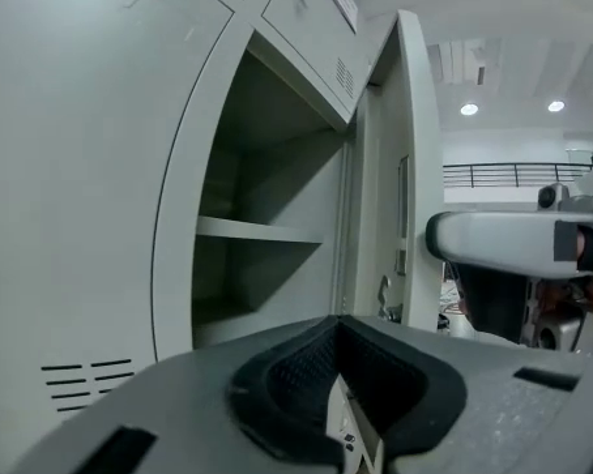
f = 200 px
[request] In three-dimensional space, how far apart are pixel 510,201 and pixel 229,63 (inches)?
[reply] approx. 273.5 in
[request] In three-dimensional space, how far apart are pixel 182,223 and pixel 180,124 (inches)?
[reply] approx. 3.0 in
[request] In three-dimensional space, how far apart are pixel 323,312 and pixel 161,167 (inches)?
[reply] approx. 13.9 in
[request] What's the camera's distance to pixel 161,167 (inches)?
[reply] approx. 5.0 in
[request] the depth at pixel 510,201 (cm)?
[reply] approx. 353.9 cm
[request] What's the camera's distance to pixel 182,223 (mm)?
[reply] approx. 143 mm
